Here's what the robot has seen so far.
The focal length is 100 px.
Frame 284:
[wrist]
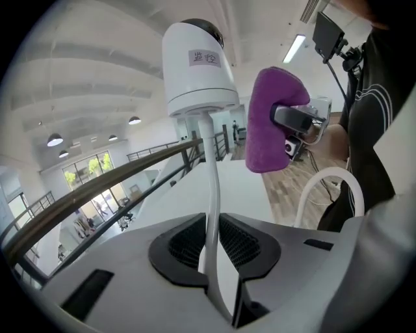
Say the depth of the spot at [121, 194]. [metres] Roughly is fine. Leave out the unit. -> 5.7
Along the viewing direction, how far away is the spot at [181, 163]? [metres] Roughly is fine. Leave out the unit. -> 3.3
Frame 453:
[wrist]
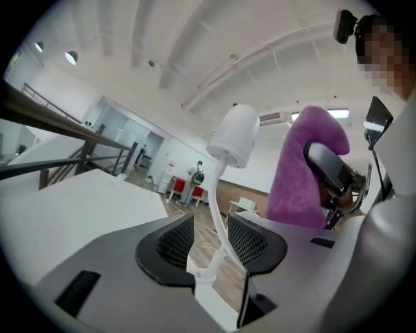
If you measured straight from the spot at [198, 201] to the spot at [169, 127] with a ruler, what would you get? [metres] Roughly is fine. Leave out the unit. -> 3.2
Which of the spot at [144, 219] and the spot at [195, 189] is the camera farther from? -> spot at [195, 189]
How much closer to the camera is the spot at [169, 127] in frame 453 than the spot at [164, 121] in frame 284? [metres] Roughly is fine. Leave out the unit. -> 1.0
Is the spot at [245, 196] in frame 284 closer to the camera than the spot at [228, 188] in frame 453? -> yes
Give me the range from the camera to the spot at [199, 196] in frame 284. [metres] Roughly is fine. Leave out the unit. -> 0.6
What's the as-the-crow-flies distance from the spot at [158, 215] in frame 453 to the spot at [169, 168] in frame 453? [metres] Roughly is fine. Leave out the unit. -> 3.4
